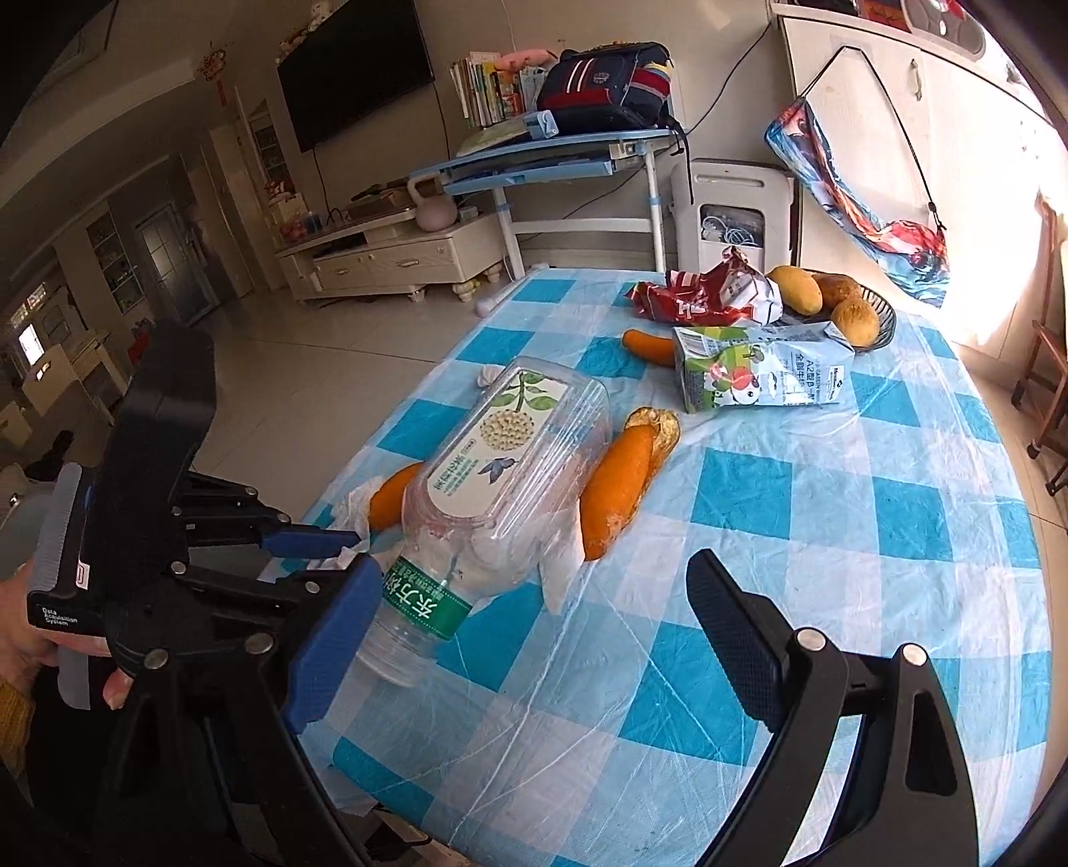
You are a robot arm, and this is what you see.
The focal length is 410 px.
grip width for the bottle (centimetres)	6.5
the red snack wrapper or the bottle farther away	red snack wrapper
